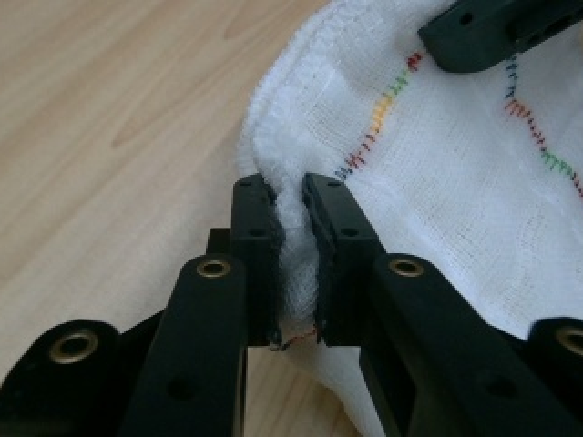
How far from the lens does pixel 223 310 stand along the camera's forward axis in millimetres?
64

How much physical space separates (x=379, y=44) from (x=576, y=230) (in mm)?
99

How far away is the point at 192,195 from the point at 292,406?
0.081 meters

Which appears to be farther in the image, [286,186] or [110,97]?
[110,97]

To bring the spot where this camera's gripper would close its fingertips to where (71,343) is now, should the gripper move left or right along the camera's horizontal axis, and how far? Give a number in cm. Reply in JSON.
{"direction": "left", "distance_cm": 3.6}

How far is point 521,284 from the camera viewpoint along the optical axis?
0.439ft

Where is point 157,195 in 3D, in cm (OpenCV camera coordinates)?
(-5.1, -0.9, 14.7)

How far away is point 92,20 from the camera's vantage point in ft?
0.606

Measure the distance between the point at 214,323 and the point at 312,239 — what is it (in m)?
0.042

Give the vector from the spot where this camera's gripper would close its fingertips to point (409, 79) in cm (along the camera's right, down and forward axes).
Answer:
(3.7, -4.8, 2.0)

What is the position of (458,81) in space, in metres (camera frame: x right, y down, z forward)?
(0.056, -0.046, 0.137)

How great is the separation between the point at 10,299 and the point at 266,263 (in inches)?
4.00

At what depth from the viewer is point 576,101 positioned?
170 millimetres

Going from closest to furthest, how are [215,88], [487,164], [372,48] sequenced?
[372,48]
[487,164]
[215,88]

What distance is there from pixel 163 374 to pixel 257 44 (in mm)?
170

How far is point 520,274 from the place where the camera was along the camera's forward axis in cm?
13.6

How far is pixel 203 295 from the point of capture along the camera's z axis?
0.067 m

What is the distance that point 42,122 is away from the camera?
157mm

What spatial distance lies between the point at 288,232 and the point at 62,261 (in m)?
0.088

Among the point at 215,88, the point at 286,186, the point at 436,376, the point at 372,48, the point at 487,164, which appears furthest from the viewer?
the point at 215,88

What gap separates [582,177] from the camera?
16.2cm

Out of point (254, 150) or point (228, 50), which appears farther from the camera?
point (228, 50)

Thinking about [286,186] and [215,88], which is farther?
[215,88]

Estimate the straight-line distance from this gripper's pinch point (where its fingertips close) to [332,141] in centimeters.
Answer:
2.8

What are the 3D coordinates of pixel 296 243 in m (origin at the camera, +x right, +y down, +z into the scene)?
(0.001, 0.006, 0.097)

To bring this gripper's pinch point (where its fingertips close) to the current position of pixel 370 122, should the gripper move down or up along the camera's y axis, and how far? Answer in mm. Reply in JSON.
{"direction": "up", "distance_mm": 32}

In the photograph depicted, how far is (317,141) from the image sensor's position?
0.115 meters
